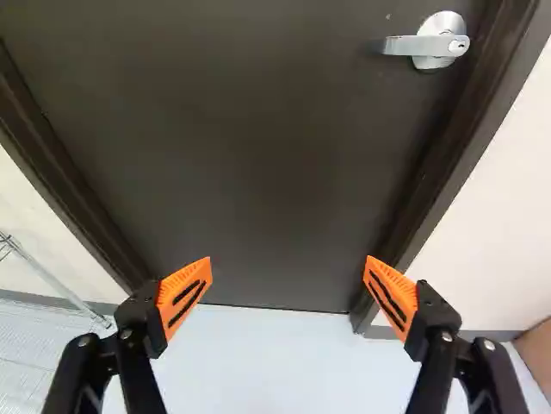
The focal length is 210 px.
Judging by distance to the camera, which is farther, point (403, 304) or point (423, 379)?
point (403, 304)

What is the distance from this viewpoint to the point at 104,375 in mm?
104

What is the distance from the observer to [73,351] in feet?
0.310

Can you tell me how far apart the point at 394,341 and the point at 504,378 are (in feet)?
3.458

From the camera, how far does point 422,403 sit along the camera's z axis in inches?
3.05

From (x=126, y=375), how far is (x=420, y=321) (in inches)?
5.70

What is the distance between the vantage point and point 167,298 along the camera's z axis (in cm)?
12.7

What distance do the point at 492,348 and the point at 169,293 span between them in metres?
0.178

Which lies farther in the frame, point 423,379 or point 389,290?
point 389,290

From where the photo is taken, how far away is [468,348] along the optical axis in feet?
0.337

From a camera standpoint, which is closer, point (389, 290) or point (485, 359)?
point (485, 359)

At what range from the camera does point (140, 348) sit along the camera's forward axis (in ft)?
0.326

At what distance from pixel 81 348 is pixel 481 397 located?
0.187 meters

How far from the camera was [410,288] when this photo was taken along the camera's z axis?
0.135m

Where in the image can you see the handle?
(428, 45)

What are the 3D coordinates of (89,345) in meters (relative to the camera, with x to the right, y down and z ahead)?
(-0.095, 0.064, 0.099)

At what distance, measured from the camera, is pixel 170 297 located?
0.423 ft

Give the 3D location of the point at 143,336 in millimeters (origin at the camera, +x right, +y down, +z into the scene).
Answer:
(-73, 64, 107)
